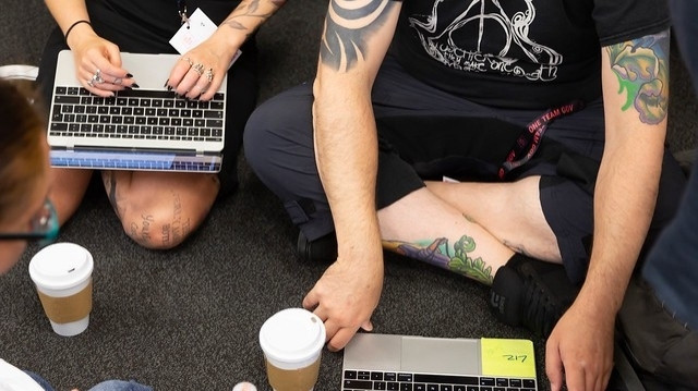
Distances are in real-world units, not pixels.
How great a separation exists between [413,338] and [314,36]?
98cm

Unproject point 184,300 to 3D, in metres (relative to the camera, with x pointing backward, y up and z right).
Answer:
(-1.74, -0.19, -0.30)

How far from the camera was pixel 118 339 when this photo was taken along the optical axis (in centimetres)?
166

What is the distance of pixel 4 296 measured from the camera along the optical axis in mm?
1717

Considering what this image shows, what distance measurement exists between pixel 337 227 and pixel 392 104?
1.04 feet

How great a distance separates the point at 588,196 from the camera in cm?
165

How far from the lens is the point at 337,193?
159 centimetres

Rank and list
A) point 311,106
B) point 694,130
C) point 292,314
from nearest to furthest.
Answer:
point 292,314 → point 311,106 → point 694,130

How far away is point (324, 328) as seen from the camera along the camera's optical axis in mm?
1443

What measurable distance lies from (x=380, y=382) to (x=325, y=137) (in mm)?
420

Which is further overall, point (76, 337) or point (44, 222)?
point (76, 337)

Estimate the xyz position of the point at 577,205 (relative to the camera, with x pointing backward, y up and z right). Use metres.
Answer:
(-1.66, -0.02, 0.40)

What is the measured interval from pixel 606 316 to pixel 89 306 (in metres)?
0.86

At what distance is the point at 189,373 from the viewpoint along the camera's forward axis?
1.61 meters

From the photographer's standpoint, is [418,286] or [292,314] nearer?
[292,314]

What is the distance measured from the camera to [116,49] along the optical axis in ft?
5.84

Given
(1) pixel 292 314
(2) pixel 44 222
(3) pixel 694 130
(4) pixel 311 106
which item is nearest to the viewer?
(2) pixel 44 222

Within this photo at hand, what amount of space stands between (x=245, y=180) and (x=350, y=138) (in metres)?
0.47

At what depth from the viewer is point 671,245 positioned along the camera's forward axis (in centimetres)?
79

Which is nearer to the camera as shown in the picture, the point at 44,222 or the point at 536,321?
the point at 44,222

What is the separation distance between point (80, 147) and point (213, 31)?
0.37 meters

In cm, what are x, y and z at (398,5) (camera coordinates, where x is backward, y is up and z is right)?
(-160, 32, 8)

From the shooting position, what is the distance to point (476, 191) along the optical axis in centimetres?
177
